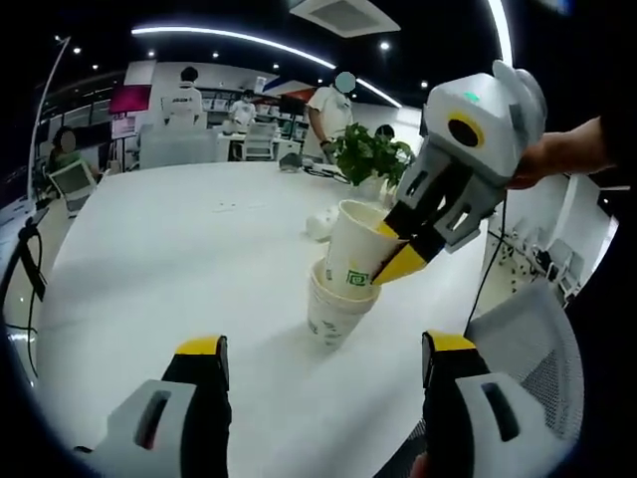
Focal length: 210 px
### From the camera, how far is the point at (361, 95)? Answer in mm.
approx. 5182 millimeters

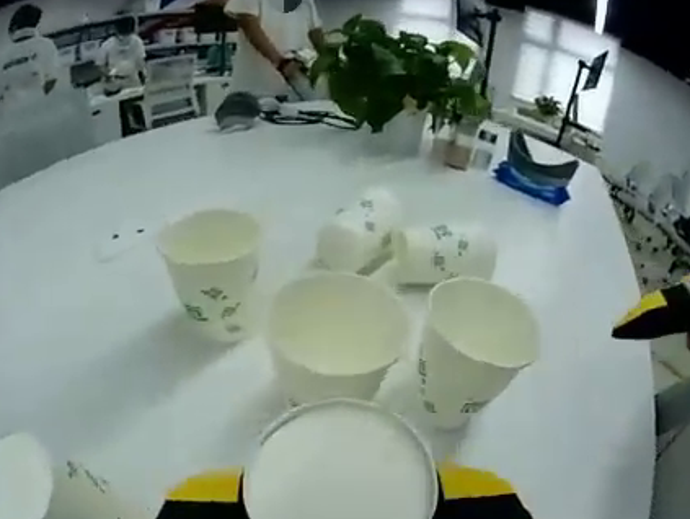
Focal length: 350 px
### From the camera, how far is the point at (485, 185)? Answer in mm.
approx. 666 millimeters

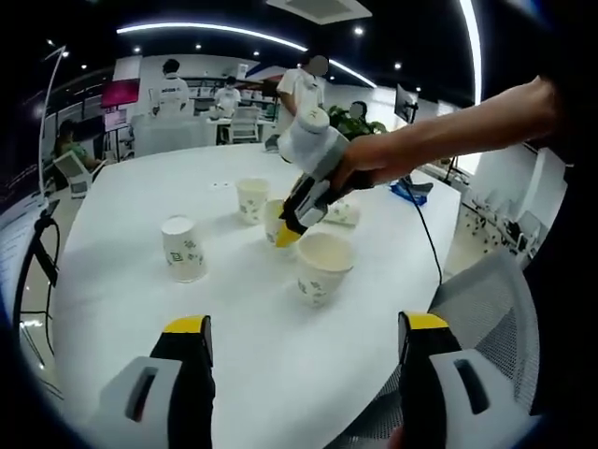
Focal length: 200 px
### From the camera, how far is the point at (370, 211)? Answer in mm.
approx. 593 millimeters

